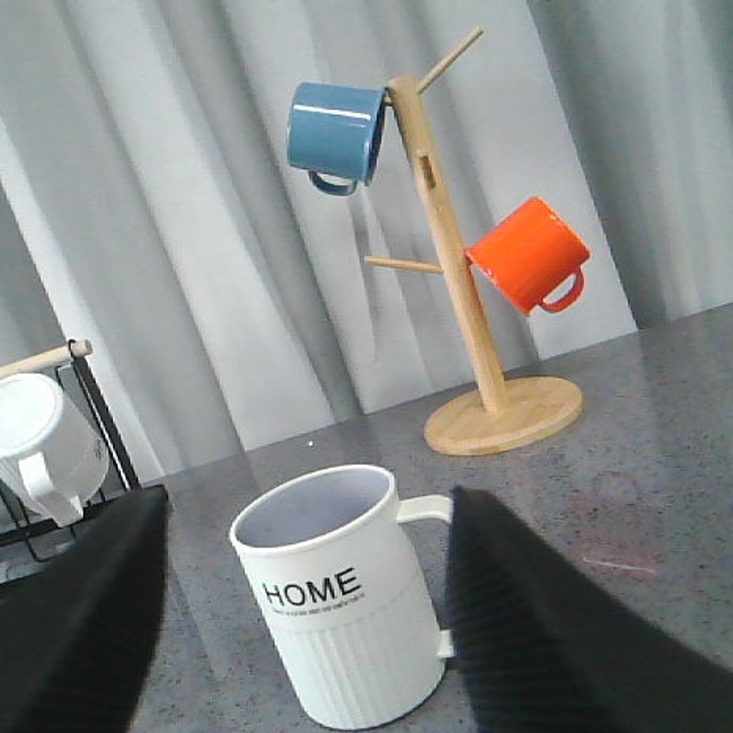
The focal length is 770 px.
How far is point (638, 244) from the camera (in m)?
0.743
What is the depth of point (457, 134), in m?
0.718
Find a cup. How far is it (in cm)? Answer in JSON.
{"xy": [325, 550], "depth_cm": 32.8}
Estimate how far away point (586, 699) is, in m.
0.067
